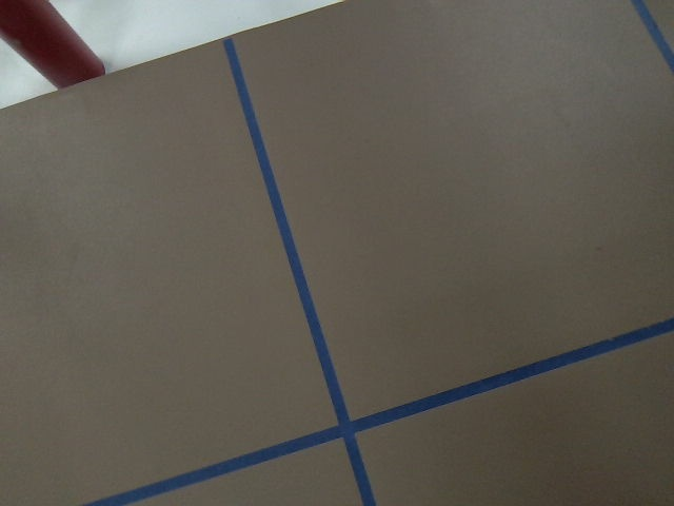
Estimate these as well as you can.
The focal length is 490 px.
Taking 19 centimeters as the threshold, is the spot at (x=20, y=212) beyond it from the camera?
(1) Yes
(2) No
1
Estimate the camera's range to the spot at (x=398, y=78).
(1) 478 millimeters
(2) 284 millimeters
1
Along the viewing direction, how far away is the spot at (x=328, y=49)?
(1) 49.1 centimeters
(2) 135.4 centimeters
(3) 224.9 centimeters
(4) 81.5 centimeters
1
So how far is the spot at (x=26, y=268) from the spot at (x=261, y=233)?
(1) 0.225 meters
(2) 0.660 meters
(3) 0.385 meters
1
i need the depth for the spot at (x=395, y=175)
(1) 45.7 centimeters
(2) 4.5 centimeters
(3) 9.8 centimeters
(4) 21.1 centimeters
1
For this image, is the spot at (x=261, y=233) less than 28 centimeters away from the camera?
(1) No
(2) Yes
1
